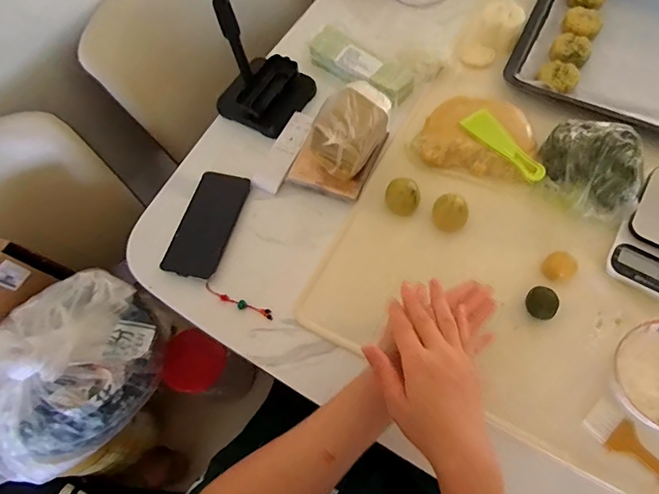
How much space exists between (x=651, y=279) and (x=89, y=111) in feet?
2.949

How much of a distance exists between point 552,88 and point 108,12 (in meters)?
0.696

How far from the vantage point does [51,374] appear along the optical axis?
534mm

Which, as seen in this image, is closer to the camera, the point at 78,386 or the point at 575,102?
the point at 78,386

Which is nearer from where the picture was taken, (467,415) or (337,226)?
(467,415)

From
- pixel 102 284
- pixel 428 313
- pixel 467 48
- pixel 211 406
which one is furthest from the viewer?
pixel 211 406

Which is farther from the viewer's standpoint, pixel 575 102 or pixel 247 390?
pixel 247 390

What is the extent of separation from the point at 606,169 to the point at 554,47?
0.899ft

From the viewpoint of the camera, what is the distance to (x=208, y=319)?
559 mm

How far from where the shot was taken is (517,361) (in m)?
0.492

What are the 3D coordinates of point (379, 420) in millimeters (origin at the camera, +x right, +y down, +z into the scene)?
(51, 173, 418)

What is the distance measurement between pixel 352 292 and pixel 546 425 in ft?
0.910

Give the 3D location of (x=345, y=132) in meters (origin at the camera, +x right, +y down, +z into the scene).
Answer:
(0.022, -0.142, 0.532)

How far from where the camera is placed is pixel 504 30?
671 mm

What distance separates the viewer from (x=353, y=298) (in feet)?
1.812

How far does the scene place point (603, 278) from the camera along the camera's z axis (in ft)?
1.674

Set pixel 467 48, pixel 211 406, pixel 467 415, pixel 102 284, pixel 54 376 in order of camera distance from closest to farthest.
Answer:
pixel 467 415, pixel 54 376, pixel 102 284, pixel 467 48, pixel 211 406

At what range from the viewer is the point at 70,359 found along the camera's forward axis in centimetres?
55.1

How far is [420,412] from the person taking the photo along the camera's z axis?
344 millimetres

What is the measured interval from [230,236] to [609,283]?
0.503 metres

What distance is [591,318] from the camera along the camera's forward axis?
0.501 m

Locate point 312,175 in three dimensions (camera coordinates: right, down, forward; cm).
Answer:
(-2.1, -10.1, 61.5)

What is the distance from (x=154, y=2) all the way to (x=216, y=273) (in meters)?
0.469
